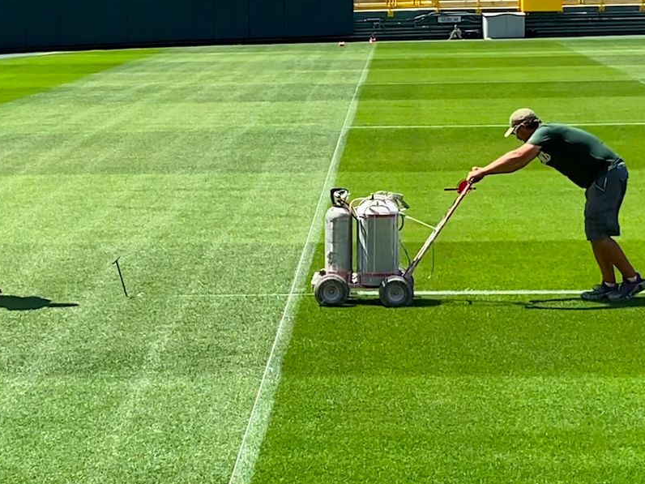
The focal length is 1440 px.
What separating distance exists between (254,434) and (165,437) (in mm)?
468

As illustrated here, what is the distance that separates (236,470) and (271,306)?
11.7ft

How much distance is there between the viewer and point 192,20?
49247mm

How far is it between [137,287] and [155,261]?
3.37ft

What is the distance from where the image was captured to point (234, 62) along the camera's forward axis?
1506 inches

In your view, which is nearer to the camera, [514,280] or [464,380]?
[464,380]

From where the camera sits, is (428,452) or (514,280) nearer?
(428,452)

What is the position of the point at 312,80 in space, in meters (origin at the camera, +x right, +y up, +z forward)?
(-0.22, 3.48, 31.07)

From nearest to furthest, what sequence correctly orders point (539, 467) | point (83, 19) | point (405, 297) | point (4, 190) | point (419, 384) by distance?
point (539, 467) < point (419, 384) < point (405, 297) < point (4, 190) < point (83, 19)

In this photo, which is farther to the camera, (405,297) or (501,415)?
(405,297)

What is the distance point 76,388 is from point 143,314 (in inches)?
74.5

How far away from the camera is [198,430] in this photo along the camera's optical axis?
25.0ft

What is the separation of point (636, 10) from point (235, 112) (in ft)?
100

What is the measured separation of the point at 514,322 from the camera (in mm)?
9882

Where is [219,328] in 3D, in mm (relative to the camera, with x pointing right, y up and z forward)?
(-702, -594, 9822)

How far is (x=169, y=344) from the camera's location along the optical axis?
937 centimetres

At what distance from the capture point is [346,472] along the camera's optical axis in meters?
6.95

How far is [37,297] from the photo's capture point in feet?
35.6

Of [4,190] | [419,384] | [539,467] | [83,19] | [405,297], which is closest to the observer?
[539,467]

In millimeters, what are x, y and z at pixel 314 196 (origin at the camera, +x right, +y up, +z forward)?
(-83, 489, 15495)

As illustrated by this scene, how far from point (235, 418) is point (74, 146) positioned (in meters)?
13.0

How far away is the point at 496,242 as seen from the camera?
1295cm

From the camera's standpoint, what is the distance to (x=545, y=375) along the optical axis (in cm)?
856
